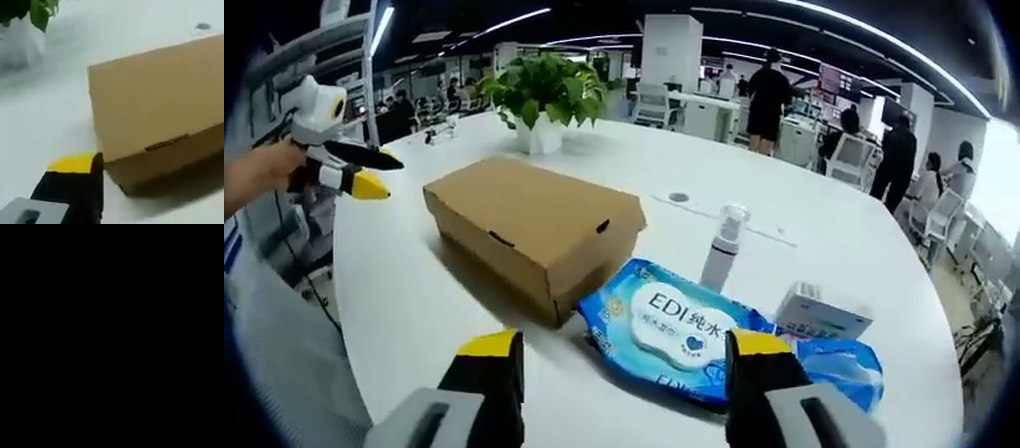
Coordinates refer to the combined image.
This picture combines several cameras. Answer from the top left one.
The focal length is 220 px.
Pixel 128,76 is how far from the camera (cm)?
Around 26.6 cm.

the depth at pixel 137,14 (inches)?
Looks like 24.9 in.

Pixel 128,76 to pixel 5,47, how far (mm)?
Just about 389 mm.

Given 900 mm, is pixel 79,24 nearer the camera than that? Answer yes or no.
Yes

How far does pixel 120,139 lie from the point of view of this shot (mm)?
That's 202 mm.

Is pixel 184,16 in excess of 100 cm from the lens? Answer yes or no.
No

